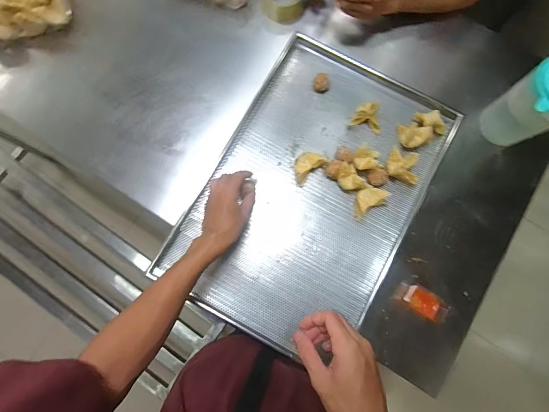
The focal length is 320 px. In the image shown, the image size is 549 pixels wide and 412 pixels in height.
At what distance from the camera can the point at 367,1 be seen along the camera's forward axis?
65.0cm

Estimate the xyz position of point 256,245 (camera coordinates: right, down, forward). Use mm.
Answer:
(-38, 82, 679)

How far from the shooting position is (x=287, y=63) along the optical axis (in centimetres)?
73.7

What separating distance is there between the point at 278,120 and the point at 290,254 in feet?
0.972

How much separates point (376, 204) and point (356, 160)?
0.101 metres

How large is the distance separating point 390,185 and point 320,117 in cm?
21.7

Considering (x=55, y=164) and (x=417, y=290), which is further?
(x=55, y=164)

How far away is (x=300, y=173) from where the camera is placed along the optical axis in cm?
66.6

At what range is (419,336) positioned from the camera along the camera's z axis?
2.202 ft

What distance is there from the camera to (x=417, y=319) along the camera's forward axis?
0.677 m

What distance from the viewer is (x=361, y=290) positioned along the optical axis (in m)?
0.649

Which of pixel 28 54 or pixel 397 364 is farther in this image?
pixel 28 54

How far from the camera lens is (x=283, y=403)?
443 mm

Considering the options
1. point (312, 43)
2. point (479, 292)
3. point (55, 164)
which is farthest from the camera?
point (55, 164)

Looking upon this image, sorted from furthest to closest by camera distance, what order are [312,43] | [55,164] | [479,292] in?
[55,164] > [312,43] > [479,292]

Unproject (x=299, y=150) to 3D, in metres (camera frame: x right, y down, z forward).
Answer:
(0.056, -0.123, 0.711)

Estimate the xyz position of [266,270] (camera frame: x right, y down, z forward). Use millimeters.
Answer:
(-17, 134, 667)

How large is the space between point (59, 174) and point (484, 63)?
218.5 centimetres

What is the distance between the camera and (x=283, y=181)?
2.297ft

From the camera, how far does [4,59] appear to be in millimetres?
763

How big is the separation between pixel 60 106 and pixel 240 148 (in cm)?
49.9

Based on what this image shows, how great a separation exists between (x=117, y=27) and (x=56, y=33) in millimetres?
151
